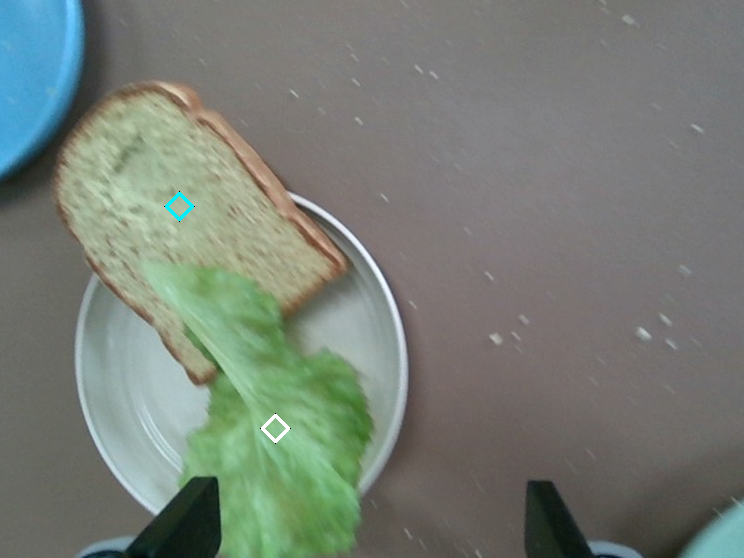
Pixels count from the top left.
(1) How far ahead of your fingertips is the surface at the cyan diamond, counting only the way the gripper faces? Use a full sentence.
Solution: The axial distance from the jaws to the surface at the cyan diamond is 0.119 metres.
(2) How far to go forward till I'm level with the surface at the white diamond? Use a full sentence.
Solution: Counting only the direction the gripper points, the surface at the white diamond is ahead of the jaw tips by 0.075 metres.
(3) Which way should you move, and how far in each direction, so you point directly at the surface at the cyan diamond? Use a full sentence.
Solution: Lining the jaws up with the surface at the cyan diamond requires a translation of 0.109 metres left and 0.096 metres up.
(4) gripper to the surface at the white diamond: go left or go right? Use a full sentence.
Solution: To bring the tool in line with the surface at the white diamond, nudge it left.
